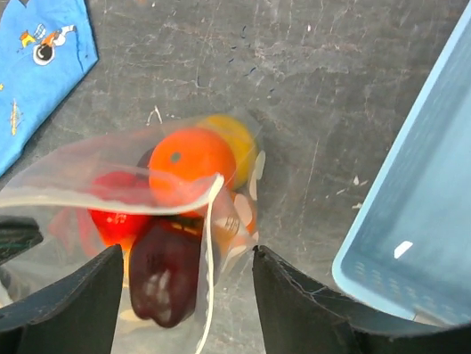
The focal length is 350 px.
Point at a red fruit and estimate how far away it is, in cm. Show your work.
Position in the image: (166, 251)
Endpoints: (157, 324), (168, 221)
Size in the image = sqrt((168 - 157)^2 + (324 - 221)^2) = 104 px
Physical size: about 8.2 cm
Depth = focal length * physical size / size in the image = 350 * 8.2 / 104 = 27.6 cm
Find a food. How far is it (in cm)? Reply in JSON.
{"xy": [241, 143], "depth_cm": 30.4}
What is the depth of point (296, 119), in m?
0.35
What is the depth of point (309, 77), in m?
0.34
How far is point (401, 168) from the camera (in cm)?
30.9
